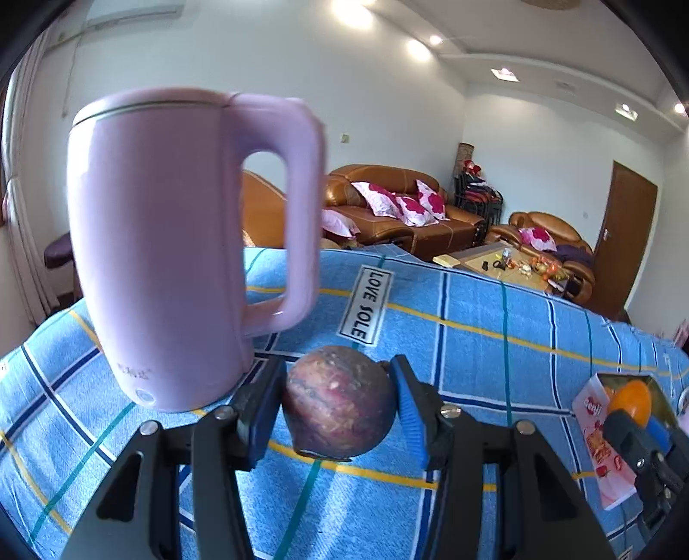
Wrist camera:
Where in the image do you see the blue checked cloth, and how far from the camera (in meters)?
(474, 358), 0.222 metres
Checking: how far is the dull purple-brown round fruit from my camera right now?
0.087 metres
